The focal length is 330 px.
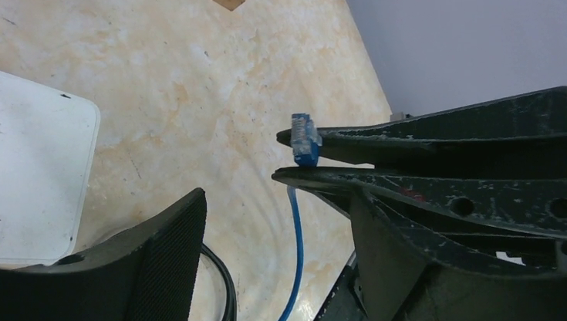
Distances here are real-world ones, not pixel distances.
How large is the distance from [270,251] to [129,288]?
0.905 feet

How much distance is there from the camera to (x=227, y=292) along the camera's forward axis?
0.947 feet

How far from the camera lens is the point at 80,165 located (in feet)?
0.672

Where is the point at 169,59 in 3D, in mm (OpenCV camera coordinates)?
(-102, -91, 294)

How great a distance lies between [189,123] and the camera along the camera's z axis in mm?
298

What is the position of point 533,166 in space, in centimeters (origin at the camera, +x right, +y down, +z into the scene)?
(10.6, 0.2, 14.2)

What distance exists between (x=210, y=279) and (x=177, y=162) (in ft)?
0.340

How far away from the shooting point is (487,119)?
144 millimetres

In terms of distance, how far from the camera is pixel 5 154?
0.178m

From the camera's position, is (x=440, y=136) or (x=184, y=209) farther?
(x=440, y=136)

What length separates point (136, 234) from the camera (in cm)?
9.3

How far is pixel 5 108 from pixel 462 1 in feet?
2.095

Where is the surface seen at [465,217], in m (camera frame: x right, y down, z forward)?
(0.074, 0.023, 0.137)

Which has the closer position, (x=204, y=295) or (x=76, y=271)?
(x=76, y=271)

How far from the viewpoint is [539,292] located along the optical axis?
4.7 cm

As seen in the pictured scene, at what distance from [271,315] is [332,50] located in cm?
38.8

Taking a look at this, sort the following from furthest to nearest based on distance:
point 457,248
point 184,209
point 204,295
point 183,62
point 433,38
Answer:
point 433,38 > point 183,62 > point 204,295 > point 184,209 > point 457,248

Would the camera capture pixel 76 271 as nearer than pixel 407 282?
Yes

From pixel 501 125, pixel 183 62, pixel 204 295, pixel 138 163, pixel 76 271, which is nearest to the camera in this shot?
pixel 76 271

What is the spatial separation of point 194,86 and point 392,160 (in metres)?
0.208

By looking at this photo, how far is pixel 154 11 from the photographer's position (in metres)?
0.292

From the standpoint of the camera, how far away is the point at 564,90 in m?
0.135

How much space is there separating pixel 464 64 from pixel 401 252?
2.041 ft
